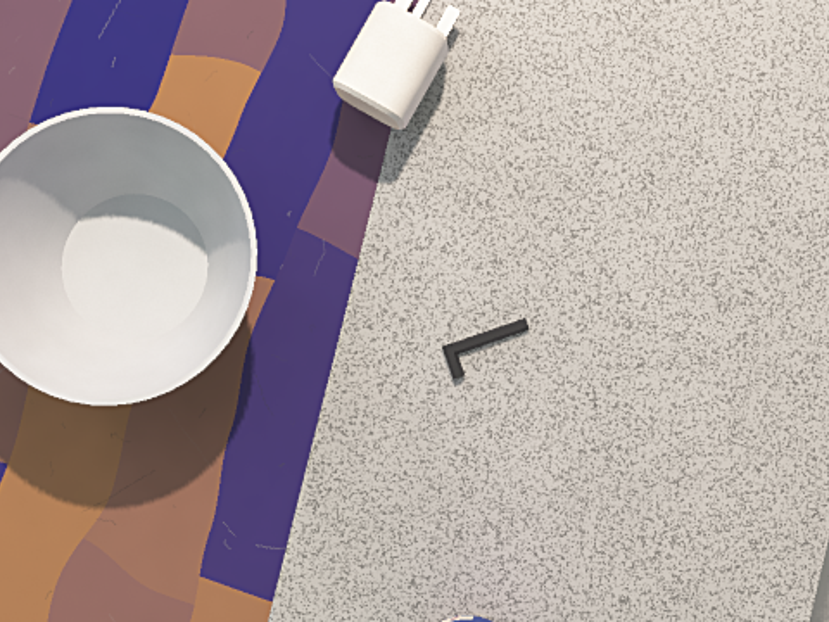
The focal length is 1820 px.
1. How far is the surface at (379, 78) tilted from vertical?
around 90°
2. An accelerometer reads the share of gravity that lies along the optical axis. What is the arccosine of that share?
around 4°
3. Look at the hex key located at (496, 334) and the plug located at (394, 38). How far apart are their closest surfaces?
around 10.0 cm
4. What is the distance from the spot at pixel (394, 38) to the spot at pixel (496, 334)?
around 14.2 cm
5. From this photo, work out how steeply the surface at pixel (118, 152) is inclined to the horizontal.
around 62°
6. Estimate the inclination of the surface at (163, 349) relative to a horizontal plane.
around 60°
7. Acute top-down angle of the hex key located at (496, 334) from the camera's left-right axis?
around 19°
